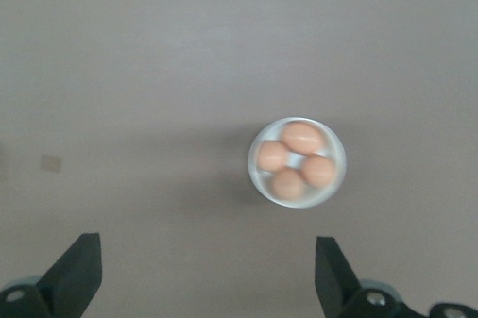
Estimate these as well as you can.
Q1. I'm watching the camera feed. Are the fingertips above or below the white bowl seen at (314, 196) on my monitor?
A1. below

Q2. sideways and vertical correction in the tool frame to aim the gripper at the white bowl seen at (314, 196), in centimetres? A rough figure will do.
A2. right: 12, then down: 9

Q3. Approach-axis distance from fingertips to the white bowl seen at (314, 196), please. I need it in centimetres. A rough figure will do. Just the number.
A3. 30

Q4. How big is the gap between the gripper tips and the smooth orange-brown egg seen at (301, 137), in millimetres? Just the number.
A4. 322

